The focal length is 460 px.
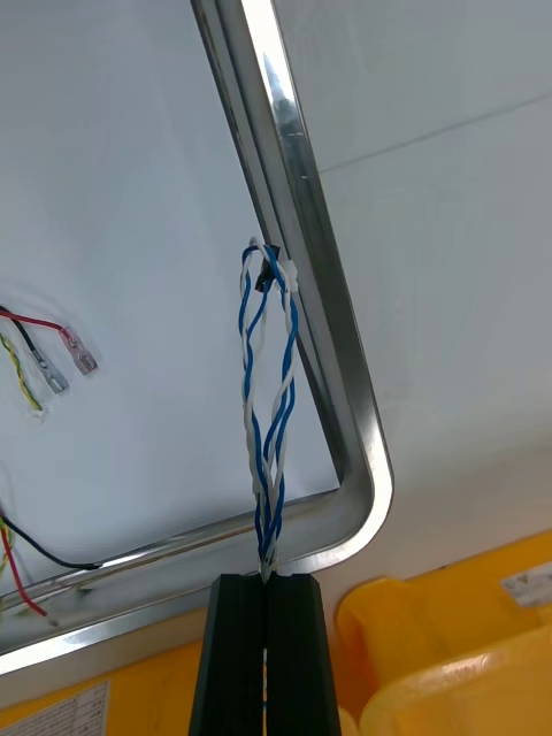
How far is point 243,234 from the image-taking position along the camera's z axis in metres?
0.199

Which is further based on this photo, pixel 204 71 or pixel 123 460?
pixel 123 460

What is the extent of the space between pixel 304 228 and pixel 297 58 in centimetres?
7.5

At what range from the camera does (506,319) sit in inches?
8.88

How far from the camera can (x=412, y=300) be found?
0.715ft

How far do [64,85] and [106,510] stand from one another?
0.189m

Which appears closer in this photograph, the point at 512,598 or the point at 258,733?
the point at 258,733

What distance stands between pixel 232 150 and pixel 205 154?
1.2 cm

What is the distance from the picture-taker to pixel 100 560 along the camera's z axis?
23.3 cm

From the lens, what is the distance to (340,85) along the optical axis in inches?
7.50

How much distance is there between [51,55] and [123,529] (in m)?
0.211

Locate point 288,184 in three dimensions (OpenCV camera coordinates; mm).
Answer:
(8, -69, 171)

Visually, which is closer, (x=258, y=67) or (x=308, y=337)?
(x=258, y=67)

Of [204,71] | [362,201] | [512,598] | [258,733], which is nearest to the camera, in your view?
[258,733]

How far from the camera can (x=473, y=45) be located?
0.192 meters

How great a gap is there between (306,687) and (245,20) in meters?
0.191

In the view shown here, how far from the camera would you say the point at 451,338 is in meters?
0.225

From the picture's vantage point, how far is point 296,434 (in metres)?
0.224

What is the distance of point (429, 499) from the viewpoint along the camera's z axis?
0.813 feet

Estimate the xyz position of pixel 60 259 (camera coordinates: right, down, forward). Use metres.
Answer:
(-0.088, -0.047, 0.194)

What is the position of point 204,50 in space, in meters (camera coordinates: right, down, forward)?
(-0.025, -0.127, 0.179)

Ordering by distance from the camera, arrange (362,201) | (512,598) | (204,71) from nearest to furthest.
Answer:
1. (204,71)
2. (362,201)
3. (512,598)

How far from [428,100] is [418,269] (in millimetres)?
72
